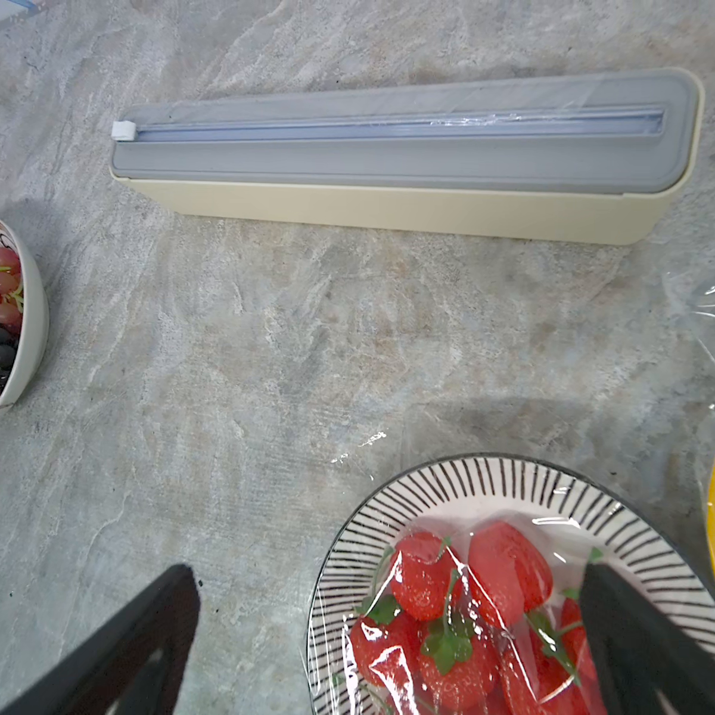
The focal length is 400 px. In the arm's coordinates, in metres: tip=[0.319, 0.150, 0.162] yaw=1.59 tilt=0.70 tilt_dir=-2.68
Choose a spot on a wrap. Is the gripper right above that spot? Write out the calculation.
Wrap: at (473, 594)
Going straight down, the gripper lands at: (482, 497)
Gap right in the image ≈ -0.003 m
Gap up in the image ≈ -0.041 m
Image right, in the arm's axes = (cos(yaw), sin(yaw)) = (cos(1.59), sin(1.59)) = (-0.019, 1.000)
Image up, in the arm's axes = (-sin(yaw), cos(yaw)) = (-1.000, -0.019)
Move = gap right × image right + gap up × image up = -0.003 × (-0.019, 1.000) + (-0.041) × (-1.000, -0.019) = (0.041, -0.002) m
Target = tip + move = (0.319, 0.150) + (0.041, -0.002) = (0.360, 0.148) m
Distance to move = √(0.041² + (-0.002)²) = 0.041 m
Lined up (within 0.02 m)? 0.041 ≥ 0.02, so no
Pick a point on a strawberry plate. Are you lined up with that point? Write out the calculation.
Strawberry plate: at (444, 489)
Going straight down, the gripper lands at: (482, 497)
Gap right in the image ≈ -0.021 m
Gap up in the image ≈ 0.003 m
Image right, in the arm's axes = (cos(yaw), sin(yaw)) = (cos(1.59), sin(1.59)) = (-0.019, 1.000)
Image up, in the arm's axes = (-sin(yaw), cos(yaw)) = (-1.000, -0.019)
Move = gap right × image right + gap up × image up = -0.021 × (-0.019, 1.000) + 0.003 × (-1.000, -0.019) = (-0.003, -0.021) m
Target = tip + move = (0.319, 0.150) + (-0.003, -0.021) = (0.316, 0.129) m
Distance to move = √((-0.003)² + (-0.021)²) = 0.021 m
Lined up (within 0.02 m)? 0.021 ≥ 0.02, so no
